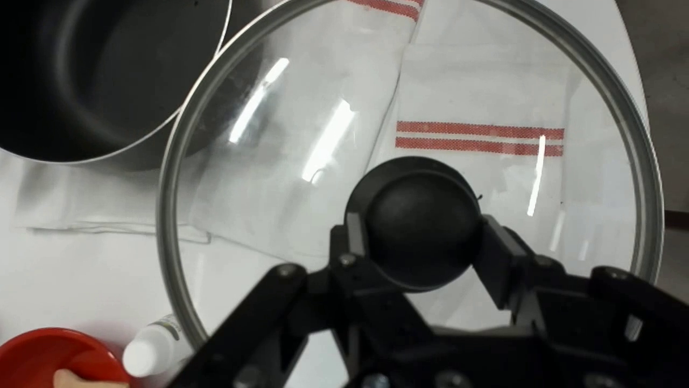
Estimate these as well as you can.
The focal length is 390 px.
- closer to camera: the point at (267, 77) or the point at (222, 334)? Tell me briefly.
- That would be the point at (222, 334).
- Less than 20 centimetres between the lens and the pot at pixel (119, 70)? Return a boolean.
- false
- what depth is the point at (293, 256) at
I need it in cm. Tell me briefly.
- About 36.8 centimetres from the camera.
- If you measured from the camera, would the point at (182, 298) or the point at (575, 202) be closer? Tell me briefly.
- The point at (182, 298), it seems.
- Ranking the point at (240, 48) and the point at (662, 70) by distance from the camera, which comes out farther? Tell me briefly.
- The farther one is the point at (662, 70).
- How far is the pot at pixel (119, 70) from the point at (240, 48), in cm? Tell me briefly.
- It's about 26.0 centimetres.
